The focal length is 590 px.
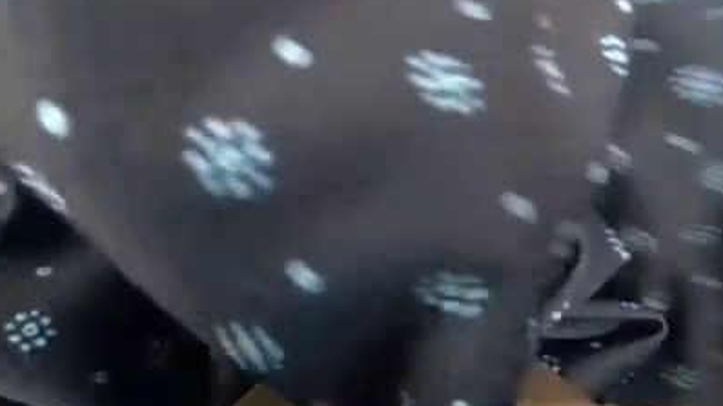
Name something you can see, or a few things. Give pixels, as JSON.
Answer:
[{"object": "navy dotted cloth", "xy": [439, 399]}]

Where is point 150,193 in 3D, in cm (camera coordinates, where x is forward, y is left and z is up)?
(6.6, 2.4, 0.1)

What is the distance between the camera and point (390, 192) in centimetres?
6.7

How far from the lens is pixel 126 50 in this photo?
64mm

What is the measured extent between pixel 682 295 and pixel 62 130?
0.103m

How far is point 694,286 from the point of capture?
0.356ft

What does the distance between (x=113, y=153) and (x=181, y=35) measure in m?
0.016

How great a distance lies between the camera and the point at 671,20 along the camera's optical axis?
0.097m

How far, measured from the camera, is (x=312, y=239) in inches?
2.66

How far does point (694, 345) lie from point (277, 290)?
0.273 feet

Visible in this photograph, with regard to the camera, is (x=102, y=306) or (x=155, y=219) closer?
(x=155, y=219)

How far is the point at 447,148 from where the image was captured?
0.068 meters

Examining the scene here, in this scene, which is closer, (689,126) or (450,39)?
(450,39)

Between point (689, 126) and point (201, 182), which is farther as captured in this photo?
point (689, 126)

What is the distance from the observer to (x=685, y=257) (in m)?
0.106

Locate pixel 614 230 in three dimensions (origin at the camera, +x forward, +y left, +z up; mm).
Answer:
(105, -43, -5)

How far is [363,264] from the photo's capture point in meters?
0.068
